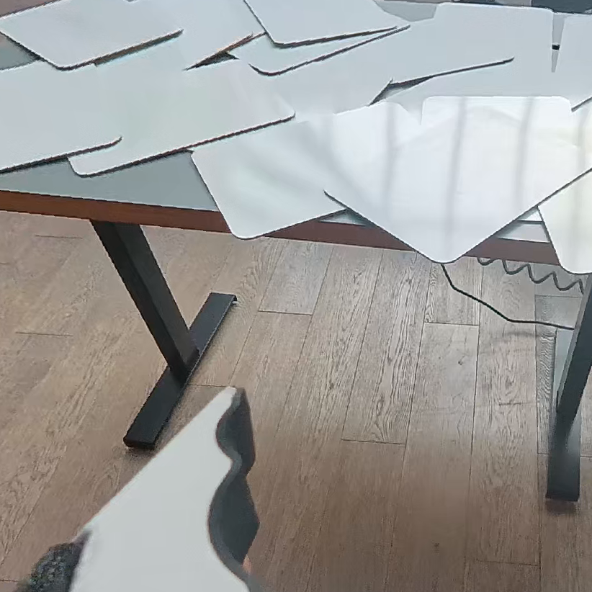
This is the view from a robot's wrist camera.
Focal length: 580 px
Which lies at the greater depth: the surface at (369, 570) or the surface at (442, 337)?
Answer: The surface at (442, 337).
Is the surface at (405, 577) at a shallower depth than the surface at (167, 566)? True or false?
Answer: False.
How far into the scene is the surface at (504, 301), counting from the camera?
Answer: Approx. 1732 millimetres.
How far does the camera sit from the surface at (528, 160)?
Answer: Approx. 826 millimetres.
